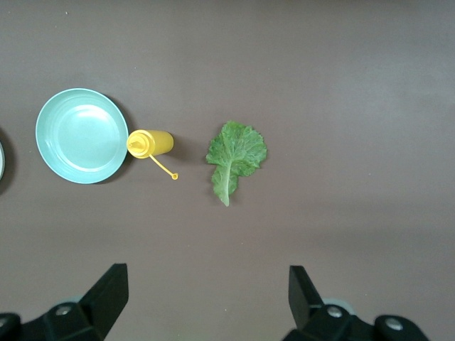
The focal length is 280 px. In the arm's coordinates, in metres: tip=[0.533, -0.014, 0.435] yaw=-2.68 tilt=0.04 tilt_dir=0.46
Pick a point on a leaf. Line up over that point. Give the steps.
Leaf: pixel (237, 152)
Spot straight below the gripper: (230, 176)
Gap right in the image: about 0.015 m
Gap up in the image: about 0.052 m
Image right, in the arm's axes = (cos(yaw), sin(yaw)) = (cos(-2.68), sin(-2.68)) = (-0.895, -0.445)
Image up, in the arm's axes = (-sin(yaw), cos(yaw)) = (0.445, -0.895)
Move = gap right * image right + gap up * image up = 0.015 * (-0.895, -0.445) + 0.052 * (0.445, -0.895) = (0.010, -0.053) m
New position = tip + move = (0.533, -0.014) + (0.010, -0.053) = (0.543, -0.067) m
Length of the move = sqrt(0.010^2 + (-0.053)^2) = 0.054 m
Lined up before the move (within 0.02 m)? 0.054 >= 0.02, so no
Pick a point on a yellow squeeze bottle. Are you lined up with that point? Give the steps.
Yellow squeeze bottle: pixel (144, 143)
Spot straight below the gripper: (230, 176)
Gap right in the image: about -0.134 m
Gap up in the image: about 0.074 m
Image right, in the arm's axes = (cos(yaw), sin(yaw)) = (cos(-2.68), sin(-2.68)) = (-0.895, -0.445)
Image up, in the arm's axes = (-sin(yaw), cos(yaw)) = (0.445, -0.895)
Move = gap right * image right + gap up * image up = -0.134 * (-0.895, -0.445) + 0.074 * (0.445, -0.895) = (0.153, -0.007) m
New position = tip + move = (0.533, -0.014) + (0.153, -0.007) = (0.686, -0.021) m
Length of the move = sqrt(0.153^2 + (-0.007)^2) = 0.153 m
Lined up (within 0.02 m)? 0.153 >= 0.02, so no
